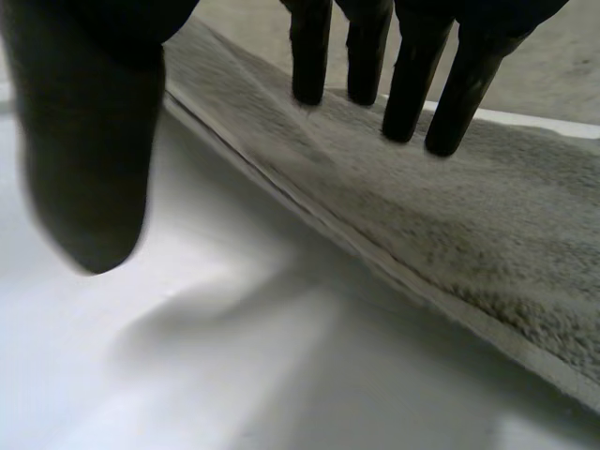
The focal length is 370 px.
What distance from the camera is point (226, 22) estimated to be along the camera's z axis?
0.769m

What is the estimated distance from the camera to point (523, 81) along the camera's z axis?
20.99 inches

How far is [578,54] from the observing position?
0.490m

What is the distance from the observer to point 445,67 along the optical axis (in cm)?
58.0

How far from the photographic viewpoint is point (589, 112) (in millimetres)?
506

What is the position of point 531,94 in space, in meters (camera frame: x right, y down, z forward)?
(0.342, -0.187, 0.534)

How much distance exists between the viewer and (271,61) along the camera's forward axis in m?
0.742

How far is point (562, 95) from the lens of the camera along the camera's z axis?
1.690ft

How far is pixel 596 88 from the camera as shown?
49.3 cm

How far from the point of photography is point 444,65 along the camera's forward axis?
1.904 feet
